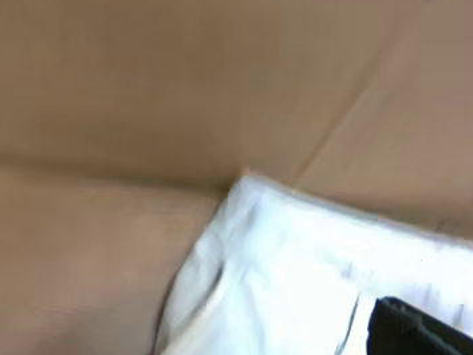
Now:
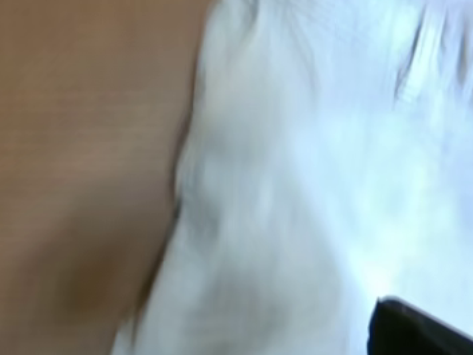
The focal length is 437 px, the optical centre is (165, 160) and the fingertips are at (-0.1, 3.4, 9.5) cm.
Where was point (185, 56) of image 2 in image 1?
[155, 295]
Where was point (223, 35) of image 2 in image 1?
[191, 285]
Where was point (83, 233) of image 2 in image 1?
out of view
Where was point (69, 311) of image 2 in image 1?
out of view
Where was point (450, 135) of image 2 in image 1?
out of view
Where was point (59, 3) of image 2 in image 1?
[55, 225]
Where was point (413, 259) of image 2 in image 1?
out of view
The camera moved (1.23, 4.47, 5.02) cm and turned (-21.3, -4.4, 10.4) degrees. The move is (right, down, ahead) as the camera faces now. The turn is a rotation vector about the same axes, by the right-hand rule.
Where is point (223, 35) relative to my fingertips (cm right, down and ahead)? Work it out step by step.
Match in image 1: (191, 285)
Lens distortion: small
With the camera's turn undone = (191, 285) rotated by (21.3, 4.4, -10.4) degrees = (231, 111)
Disparity in y = 111 - 35 = 76 px
Pixels from centre = 111 - 160 = -49 px
Depth = (focal length × move down - pixels from centre × move ahead) / disparity = (437 × 4.47 - (-49) × 5.02) / 76 = (1953.39 - (-245.98)) / 76 = 2199.37 / 76 = 28.9 cm
Right of the camera = (x - centre x) × depth / focal length = (223 - 165) × 28.9 / 437 = 3.8 cm
Down from the camera = (y - centre y) × depth / focal length = (35 - 160) × 28.9 / 437 = -8.3 cm
From the fingertips = (right, down, depth) - fingertips = (3.8, -8.3, 28.9) - (-0.1, 3.4, 9.5) = (3.9, -11.7, 19.4) cm
Between the fingers? no
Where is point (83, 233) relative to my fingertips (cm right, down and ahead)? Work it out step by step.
Match in image 1: out of view, so can't triangulate
Depth by eye ≈ 25.9 cm
Right of the camera = (x - centre x) × depth / focal length = (83 - 165) × 25.9 / 437 = -4.9 cm
Down from the camera = (y - centre y) × depth / focal length = (233 - 160) × 25.9 / 437 = 4.3 cm
From the fingertips = (right, down, depth) - fingertips = (-4.9, 4.3, 25.9) - (-0.1, 3.4, 9.5) = (-4.8, 0.9, 16.4) cm
Between the fingers? no
